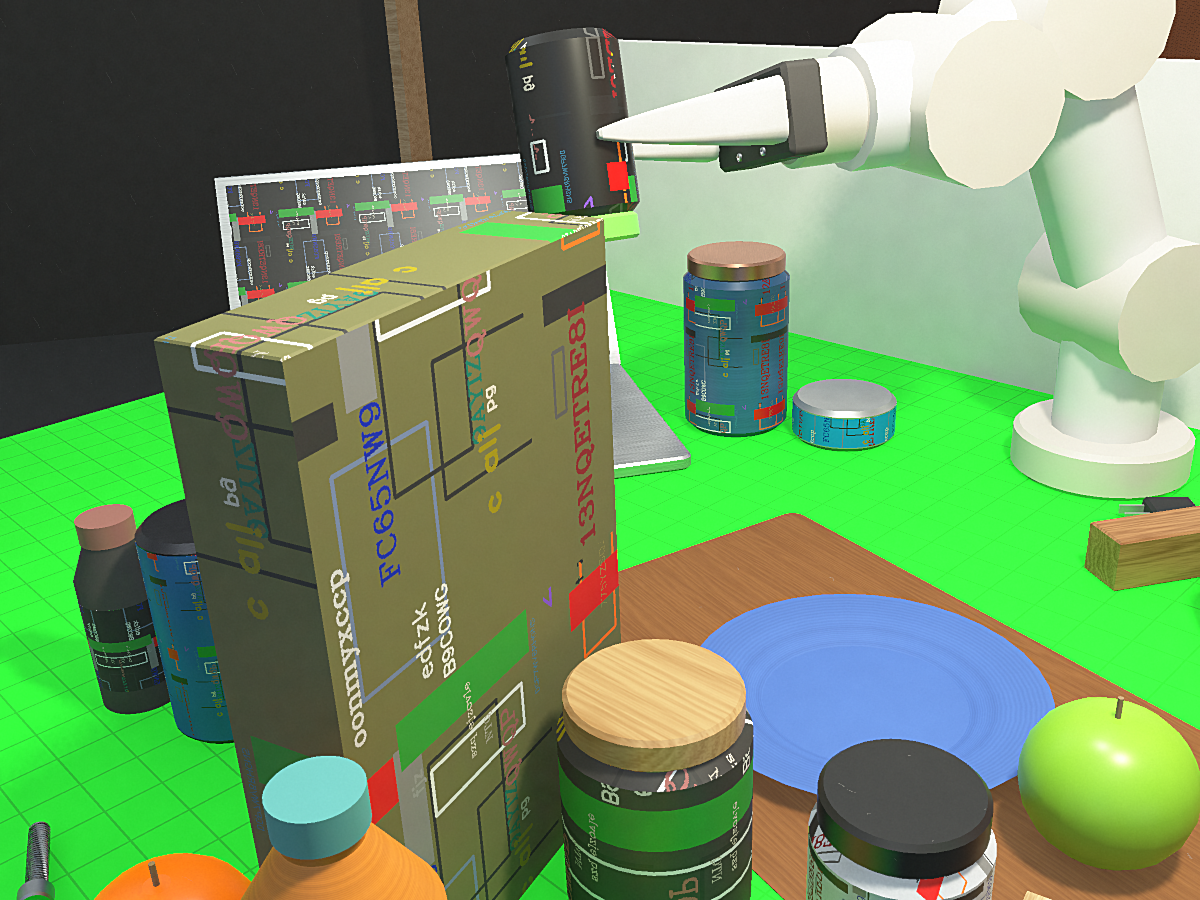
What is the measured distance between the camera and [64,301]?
3729mm

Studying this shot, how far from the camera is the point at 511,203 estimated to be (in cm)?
115.0

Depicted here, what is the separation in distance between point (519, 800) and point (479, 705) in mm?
67

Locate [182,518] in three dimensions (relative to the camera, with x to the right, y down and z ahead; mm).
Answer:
(-218, 36, 616)

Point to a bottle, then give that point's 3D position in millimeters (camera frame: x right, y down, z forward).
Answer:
[117, 612], at (-262, 88, 641)

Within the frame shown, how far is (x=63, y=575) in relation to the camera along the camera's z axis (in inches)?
32.33

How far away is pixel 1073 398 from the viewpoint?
0.87 metres

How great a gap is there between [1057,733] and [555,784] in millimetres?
223

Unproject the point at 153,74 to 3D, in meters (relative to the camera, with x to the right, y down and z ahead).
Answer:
(-1.333, -1.121, 3.523)

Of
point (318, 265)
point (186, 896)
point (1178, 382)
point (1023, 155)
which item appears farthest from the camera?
point (318, 265)

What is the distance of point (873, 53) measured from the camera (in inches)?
27.70

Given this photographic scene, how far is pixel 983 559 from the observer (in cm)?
78.8

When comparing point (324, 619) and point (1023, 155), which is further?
point (1023, 155)

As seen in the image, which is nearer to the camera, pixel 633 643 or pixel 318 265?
pixel 633 643

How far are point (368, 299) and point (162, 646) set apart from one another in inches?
12.35

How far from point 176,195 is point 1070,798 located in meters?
3.63

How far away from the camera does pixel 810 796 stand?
0.58m

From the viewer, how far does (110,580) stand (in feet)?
2.08
